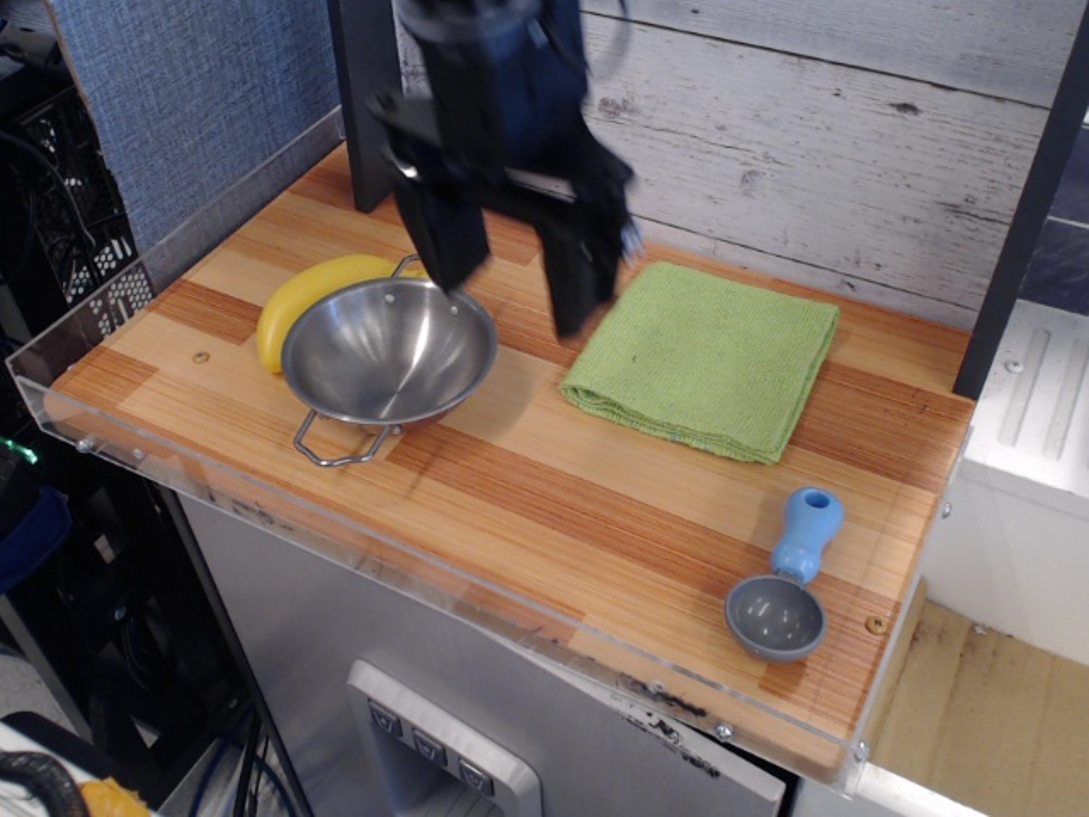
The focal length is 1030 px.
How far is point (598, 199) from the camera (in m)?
0.313
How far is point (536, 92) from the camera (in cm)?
31.2
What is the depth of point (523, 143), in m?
0.316
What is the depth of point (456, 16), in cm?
28.6
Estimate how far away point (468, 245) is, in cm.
38.0
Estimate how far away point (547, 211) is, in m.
0.325
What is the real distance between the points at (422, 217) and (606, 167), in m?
0.077
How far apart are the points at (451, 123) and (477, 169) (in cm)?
1.6
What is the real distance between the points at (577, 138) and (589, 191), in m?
0.017
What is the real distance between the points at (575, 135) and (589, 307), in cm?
5.8
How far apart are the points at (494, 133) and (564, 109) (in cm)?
3.1
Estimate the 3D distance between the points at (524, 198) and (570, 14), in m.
0.057
